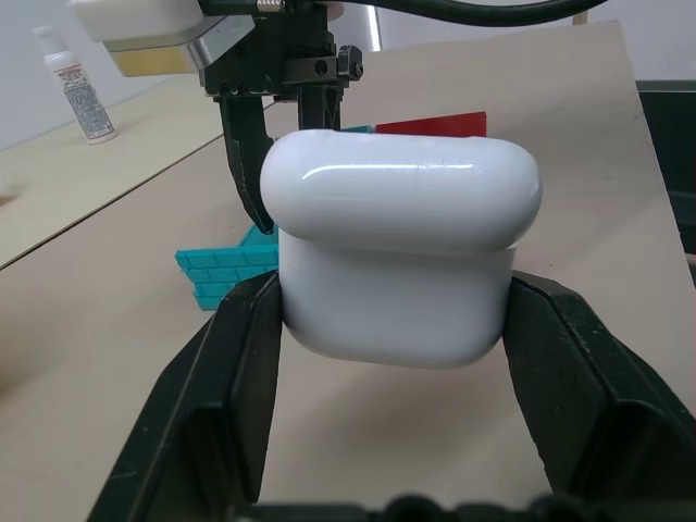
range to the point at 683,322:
14 cm.
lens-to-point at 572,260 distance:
18 cm.
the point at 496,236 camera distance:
7 cm.
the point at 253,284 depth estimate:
9 cm.
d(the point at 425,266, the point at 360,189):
2 cm.
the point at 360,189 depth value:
7 cm.
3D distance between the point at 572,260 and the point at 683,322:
5 cm.
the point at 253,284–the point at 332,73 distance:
12 cm.
